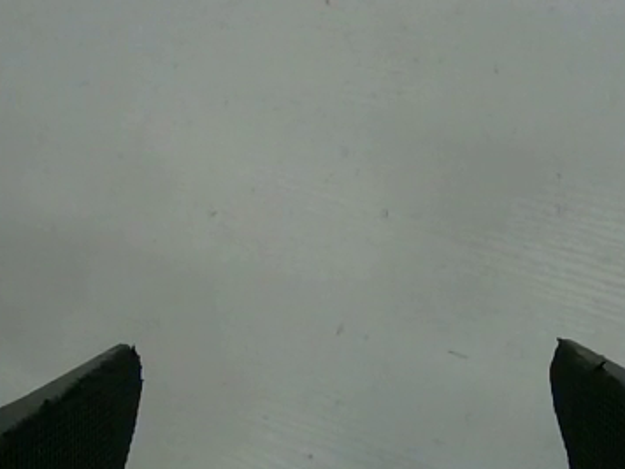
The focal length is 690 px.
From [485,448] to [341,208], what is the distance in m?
0.143

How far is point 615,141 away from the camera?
32.8 centimetres

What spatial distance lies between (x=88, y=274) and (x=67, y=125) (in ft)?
0.323

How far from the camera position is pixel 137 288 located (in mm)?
409

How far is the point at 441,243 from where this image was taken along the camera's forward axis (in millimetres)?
350

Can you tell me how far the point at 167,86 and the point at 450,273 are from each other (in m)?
0.206

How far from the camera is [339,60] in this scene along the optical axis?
38.7cm

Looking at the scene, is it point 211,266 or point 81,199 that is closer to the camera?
point 211,266

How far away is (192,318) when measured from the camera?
0.393 metres

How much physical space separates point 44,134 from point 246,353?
7.92 inches

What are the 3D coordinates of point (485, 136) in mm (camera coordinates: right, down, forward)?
(89, -50, 351)

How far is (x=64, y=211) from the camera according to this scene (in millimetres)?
438

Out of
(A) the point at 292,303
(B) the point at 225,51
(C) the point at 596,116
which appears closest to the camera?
(C) the point at 596,116

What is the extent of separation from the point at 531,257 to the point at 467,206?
4.1 cm

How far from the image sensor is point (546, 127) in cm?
34.1

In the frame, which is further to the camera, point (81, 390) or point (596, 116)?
point (596, 116)

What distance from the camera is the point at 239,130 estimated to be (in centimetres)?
40.2

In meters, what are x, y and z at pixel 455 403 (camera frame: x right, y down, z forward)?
(0.070, 0.083, 0.333)

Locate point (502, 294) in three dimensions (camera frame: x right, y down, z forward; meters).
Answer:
(0.094, 0.029, 0.334)

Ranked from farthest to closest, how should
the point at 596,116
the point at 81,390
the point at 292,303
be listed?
the point at 292,303
the point at 596,116
the point at 81,390

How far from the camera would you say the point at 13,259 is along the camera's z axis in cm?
44.6

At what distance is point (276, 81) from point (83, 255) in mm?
157

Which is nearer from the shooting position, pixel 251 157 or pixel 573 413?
pixel 573 413
